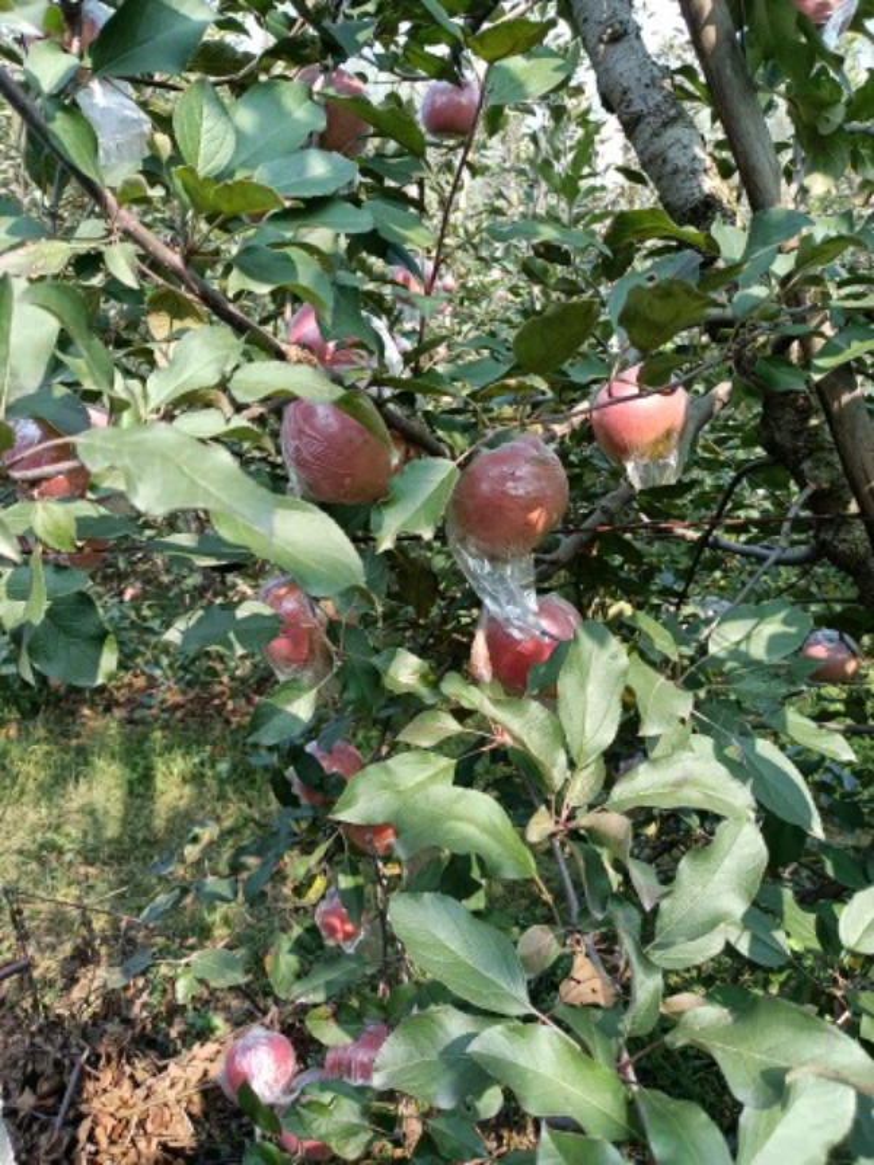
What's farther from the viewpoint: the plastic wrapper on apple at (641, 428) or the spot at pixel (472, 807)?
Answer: plastic wrapper on apple at (641, 428)
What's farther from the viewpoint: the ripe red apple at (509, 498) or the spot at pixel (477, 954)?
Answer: ripe red apple at (509, 498)
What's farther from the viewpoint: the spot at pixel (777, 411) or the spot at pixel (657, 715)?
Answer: spot at pixel (777, 411)
